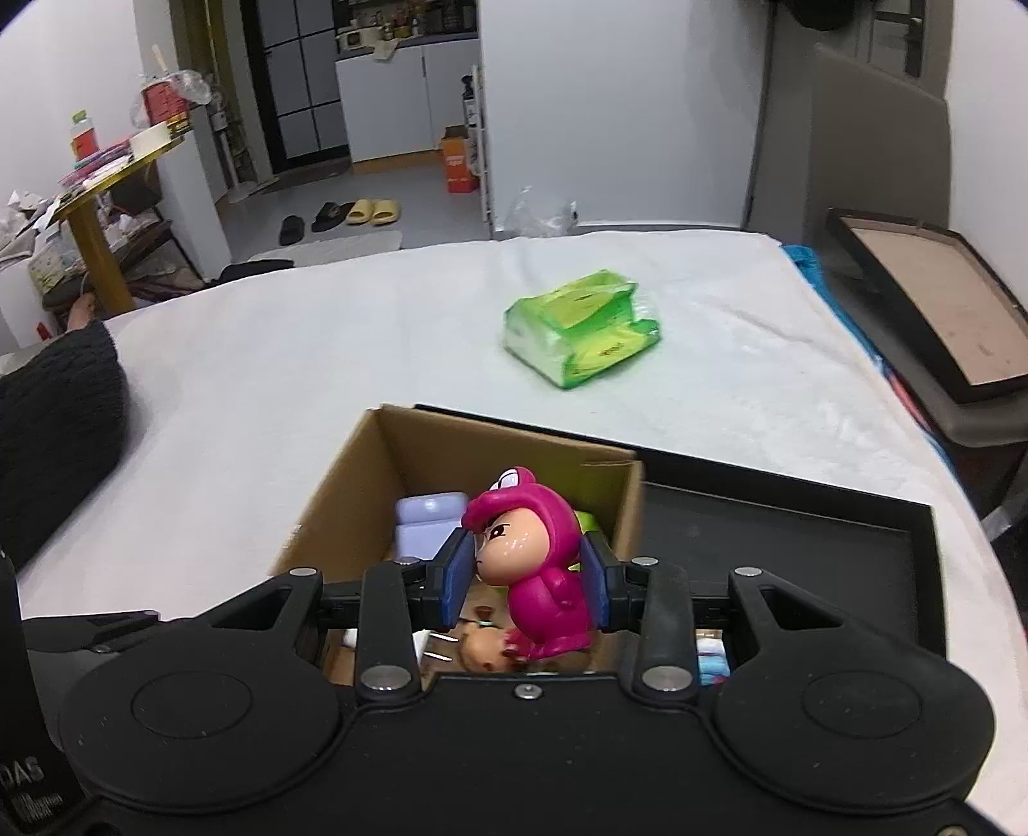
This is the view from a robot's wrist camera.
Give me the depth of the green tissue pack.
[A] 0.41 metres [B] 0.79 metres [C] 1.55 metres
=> [A]
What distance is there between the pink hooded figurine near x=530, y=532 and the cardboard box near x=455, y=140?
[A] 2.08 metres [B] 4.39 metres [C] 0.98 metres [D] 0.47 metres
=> [A]
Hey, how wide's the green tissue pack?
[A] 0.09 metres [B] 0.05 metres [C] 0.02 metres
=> [A]
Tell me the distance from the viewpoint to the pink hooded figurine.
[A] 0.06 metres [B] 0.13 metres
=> [B]
